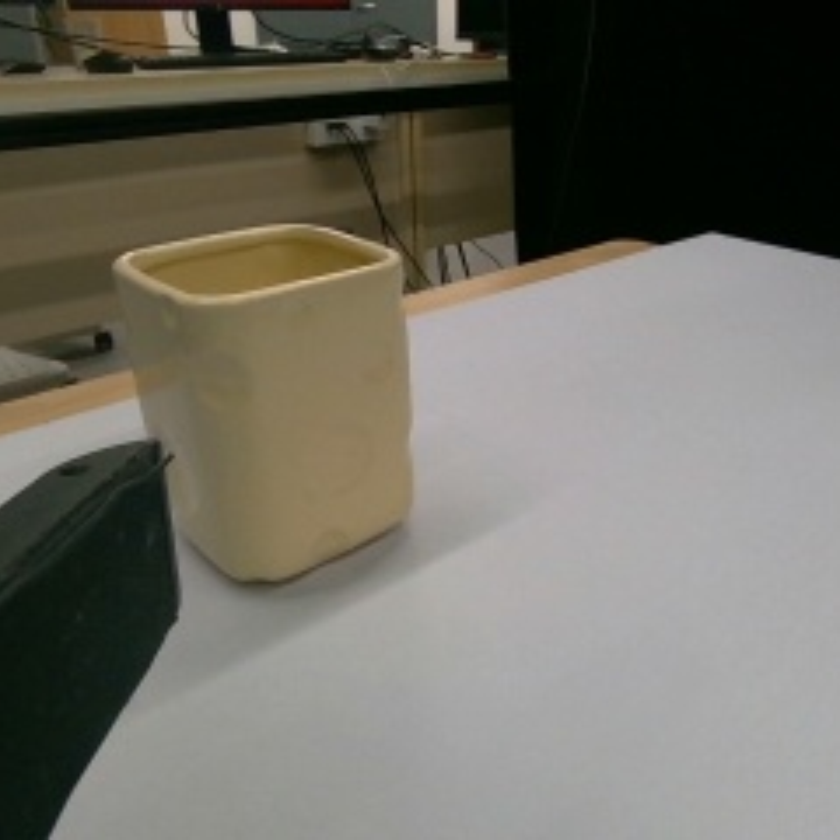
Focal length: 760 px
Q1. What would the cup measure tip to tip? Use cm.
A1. 13

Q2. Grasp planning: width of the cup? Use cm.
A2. 9

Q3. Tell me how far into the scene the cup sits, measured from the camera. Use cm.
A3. 23

